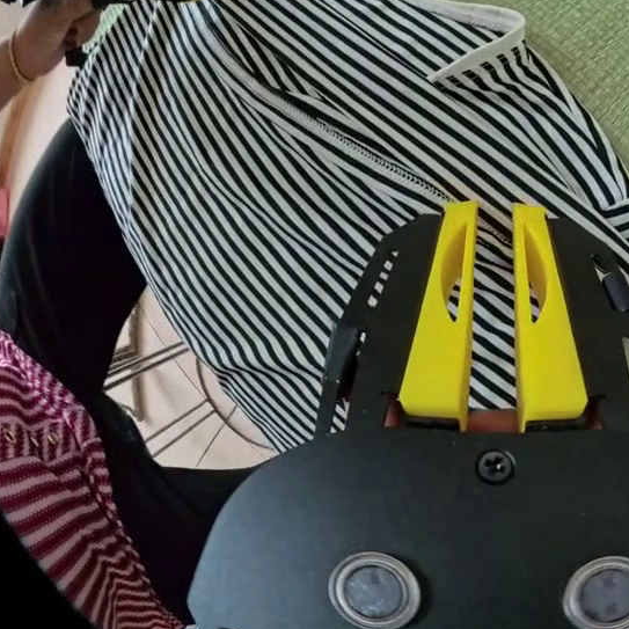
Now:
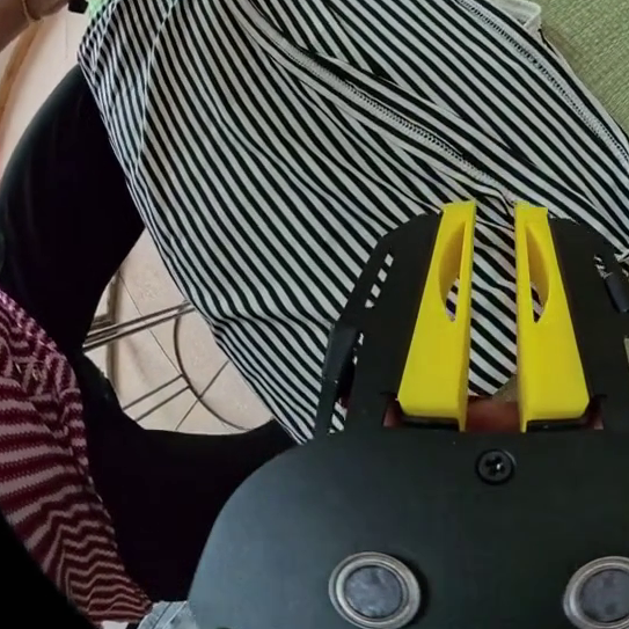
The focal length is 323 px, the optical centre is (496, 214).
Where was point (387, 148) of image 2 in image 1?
[367, 191]
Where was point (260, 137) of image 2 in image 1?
[239, 185]
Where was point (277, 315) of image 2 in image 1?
[273, 367]
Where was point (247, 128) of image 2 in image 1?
[225, 176]
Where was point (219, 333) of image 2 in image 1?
[224, 382]
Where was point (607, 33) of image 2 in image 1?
[601, 33]
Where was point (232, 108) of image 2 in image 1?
[210, 155]
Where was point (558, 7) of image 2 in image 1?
[545, 10]
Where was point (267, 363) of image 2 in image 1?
[271, 410]
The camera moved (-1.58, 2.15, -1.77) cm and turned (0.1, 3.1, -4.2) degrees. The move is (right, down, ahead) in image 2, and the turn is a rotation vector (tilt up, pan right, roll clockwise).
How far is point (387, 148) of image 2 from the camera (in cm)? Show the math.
Same point in image 1: (367, 191)
Lens distortion: too large to triangulate
Estimated depth: about 19.3 cm
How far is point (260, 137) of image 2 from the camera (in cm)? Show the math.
Same point in image 1: (239, 185)
Lens distortion: too large to triangulate
Estimated depth: about 18.2 cm
